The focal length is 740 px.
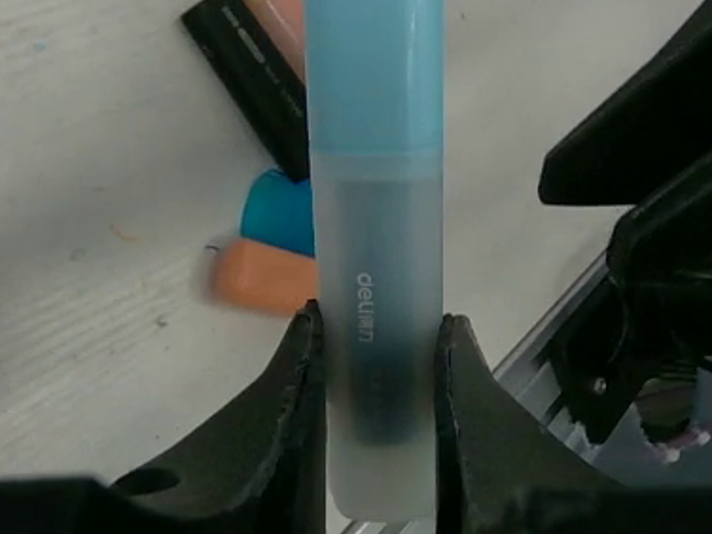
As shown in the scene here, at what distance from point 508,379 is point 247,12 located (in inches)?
8.52

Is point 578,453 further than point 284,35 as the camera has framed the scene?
No

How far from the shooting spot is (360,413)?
0.475 ft

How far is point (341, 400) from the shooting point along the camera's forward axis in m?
0.145

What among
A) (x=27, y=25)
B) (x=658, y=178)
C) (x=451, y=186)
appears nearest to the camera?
(x=658, y=178)

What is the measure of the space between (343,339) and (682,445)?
0.418 metres

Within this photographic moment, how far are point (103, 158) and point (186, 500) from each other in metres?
0.198

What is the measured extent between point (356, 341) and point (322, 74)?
5.0 centimetres

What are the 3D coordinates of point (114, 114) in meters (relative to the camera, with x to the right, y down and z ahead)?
(-0.078, -0.050, 0.248)

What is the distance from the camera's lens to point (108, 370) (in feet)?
0.814

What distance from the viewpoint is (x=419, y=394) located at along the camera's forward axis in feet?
0.476

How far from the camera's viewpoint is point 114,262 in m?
0.249

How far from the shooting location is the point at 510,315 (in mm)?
377

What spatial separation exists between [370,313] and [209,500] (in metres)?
0.073

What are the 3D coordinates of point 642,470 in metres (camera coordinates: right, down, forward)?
(0.177, 0.126, 0.448)

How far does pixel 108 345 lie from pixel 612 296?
277 millimetres

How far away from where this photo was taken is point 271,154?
28.1cm

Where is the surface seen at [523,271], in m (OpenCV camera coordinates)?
(0.089, 0.003, 0.385)

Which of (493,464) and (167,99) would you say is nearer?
(493,464)

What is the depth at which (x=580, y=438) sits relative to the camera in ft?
1.332

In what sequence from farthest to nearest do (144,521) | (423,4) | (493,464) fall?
(423,4) → (493,464) → (144,521)

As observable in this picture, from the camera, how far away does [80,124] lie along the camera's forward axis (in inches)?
9.51

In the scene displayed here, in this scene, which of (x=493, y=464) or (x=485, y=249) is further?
(x=485, y=249)
